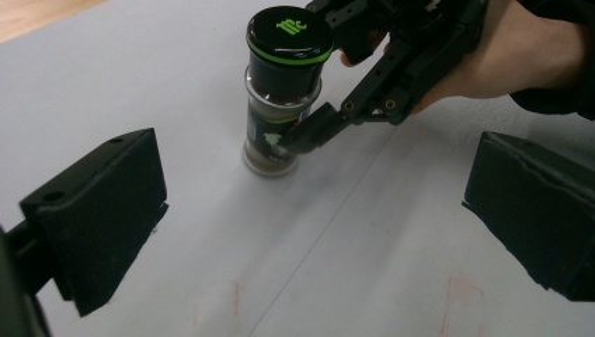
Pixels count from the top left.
* **viewer distance to the jar @ column 284, row 90:** 148mm.
* **sensor-to-pixel column 233, row 320 distance:** 168mm.
* **pixel column 256, row 193 distance from lens:** 212mm.
* **pixel column 256, row 193 → the jar @ column 284, row 90 length:** 87mm.
* **depth reading for pixel column 397, row 45:** 160mm.
* **farther from lens, pixel column 299, row 75 or pixel column 79, row 20:** Pixel column 79, row 20.
